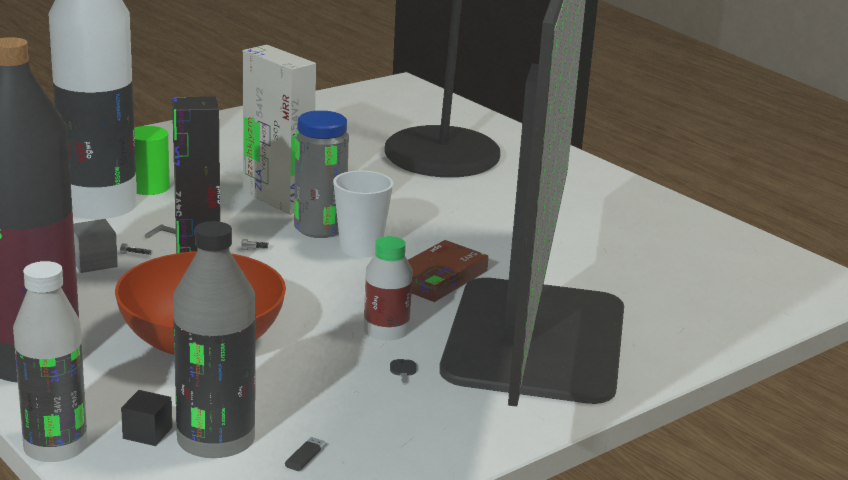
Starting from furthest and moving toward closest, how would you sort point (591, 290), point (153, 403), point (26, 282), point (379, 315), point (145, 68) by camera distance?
point (145, 68), point (591, 290), point (379, 315), point (153, 403), point (26, 282)

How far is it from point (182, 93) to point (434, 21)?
1534mm

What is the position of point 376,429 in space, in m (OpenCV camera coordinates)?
(-0.042, 0.169, 1.228)

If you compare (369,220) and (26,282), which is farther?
(369,220)

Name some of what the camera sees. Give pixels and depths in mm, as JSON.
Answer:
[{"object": "plug", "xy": [304, 454], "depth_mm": 1174}, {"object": "box", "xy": [273, 121], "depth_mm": 1609}]

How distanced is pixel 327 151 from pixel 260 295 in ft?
0.722

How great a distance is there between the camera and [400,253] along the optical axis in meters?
1.347

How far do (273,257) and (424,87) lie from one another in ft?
2.071

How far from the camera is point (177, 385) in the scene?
3.817 feet

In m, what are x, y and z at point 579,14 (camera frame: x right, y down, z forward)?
(0.156, -0.227, 1.384)

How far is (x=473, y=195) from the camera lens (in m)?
1.719

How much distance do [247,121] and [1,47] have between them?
0.505m

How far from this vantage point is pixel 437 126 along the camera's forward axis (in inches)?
74.17

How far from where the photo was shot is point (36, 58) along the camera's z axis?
4973mm

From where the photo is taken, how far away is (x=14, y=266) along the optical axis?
1.216m

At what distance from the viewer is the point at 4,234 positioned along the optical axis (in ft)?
3.948

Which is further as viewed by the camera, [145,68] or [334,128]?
[145,68]

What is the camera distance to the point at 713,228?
5.466ft
